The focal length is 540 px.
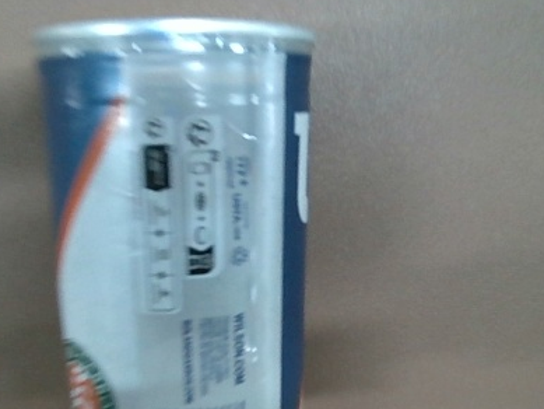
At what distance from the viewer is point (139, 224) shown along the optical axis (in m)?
0.124

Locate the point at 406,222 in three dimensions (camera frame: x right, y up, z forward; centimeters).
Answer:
(5.1, -0.7, 21.4)

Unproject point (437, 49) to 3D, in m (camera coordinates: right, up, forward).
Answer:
(0.058, 0.054, 0.202)

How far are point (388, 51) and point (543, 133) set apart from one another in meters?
0.067

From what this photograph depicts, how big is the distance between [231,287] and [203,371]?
0.89 inches

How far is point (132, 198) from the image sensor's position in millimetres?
122

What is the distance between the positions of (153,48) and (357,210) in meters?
0.115

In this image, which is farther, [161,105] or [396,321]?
[396,321]

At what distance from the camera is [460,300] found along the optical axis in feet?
0.728

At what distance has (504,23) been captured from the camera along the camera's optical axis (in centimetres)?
20.3

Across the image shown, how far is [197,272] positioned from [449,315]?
5.30 inches

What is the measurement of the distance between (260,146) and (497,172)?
4.77 inches

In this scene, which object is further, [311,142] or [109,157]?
[311,142]

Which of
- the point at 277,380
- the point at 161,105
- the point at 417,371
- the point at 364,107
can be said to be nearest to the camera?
the point at 161,105

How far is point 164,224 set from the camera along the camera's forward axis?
12.4cm

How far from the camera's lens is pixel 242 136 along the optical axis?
0.127m

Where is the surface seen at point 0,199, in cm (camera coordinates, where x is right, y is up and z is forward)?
(-10.2, 0.2, 19.6)

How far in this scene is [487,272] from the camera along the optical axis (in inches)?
8.69

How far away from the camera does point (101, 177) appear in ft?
0.401

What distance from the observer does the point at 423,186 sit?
21.1 cm

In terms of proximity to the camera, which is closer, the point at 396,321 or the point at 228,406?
the point at 228,406

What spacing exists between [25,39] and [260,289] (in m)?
0.125

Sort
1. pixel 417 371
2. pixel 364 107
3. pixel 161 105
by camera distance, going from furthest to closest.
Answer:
pixel 417 371, pixel 364 107, pixel 161 105
